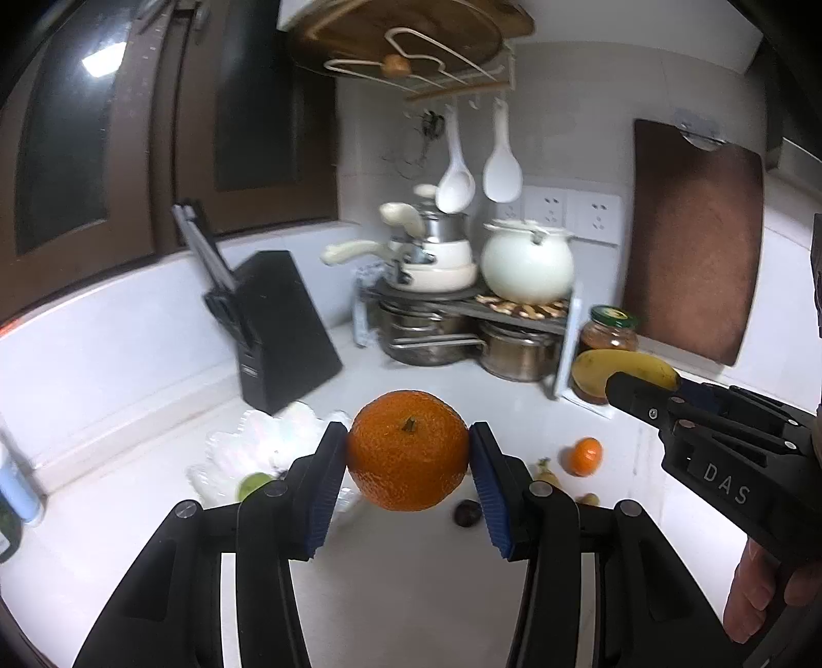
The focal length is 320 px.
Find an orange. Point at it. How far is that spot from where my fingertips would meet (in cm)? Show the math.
Where the fingertips would meet: pixel (406, 431), depth ≈ 13.1 cm
Orange: pixel (406, 439), depth ≈ 10.1 cm
Forward = object depth − fingertip depth = 10.1 − 13.1 = -3.0 cm
Right of the fingertips ≈ 0.0 cm
Down from the fingertips ≈ -0.5 cm
Straight-line distance = √(forward² + right² + down²) = √((-3.0)² + 0.0² + (-0.5)²) = 3.0 cm
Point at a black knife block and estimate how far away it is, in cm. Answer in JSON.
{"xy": [286, 355], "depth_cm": 44.1}
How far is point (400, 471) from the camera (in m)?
0.098
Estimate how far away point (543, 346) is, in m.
0.481
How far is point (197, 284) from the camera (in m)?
0.396
